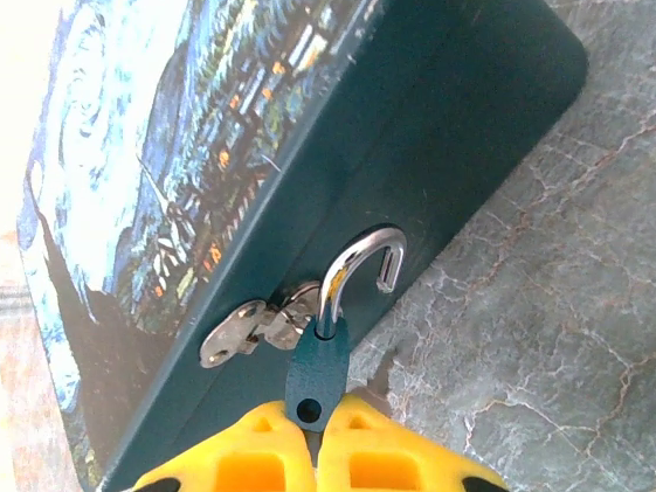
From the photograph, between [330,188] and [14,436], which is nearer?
[330,188]

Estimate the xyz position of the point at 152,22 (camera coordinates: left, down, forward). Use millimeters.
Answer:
(40, -51, 103)

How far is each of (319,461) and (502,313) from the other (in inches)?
2.94

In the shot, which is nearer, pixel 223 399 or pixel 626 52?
pixel 626 52

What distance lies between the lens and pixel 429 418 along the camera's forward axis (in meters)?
0.137

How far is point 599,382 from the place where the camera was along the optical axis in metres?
0.106

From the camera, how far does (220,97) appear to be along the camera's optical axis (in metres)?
0.084

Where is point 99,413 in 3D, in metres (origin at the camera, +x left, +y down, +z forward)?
(0.064, 0.047, 0.126)

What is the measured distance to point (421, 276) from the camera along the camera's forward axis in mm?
140

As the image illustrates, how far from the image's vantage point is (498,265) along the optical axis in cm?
12.4

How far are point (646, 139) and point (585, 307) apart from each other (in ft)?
0.131

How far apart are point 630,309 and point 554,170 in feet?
0.121

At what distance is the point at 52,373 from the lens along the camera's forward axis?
15.7 centimetres

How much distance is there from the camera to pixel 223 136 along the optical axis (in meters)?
0.083

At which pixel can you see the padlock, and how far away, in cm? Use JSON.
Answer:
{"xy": [317, 369], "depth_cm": 8.8}

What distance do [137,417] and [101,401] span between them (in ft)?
0.078

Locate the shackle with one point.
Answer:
[358, 264]

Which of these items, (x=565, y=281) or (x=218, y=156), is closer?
(x=218, y=156)

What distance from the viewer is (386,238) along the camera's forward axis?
94 mm
